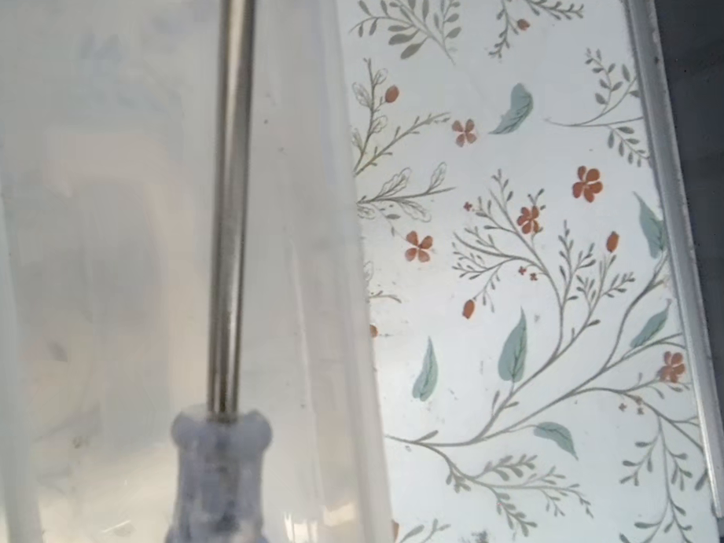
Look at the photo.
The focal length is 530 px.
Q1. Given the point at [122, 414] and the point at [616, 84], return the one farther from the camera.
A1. point at [616, 84]

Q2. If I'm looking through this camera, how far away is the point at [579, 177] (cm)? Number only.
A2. 29.2

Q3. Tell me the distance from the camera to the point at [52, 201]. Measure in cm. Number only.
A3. 18.4

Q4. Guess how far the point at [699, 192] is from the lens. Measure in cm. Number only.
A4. 37.8

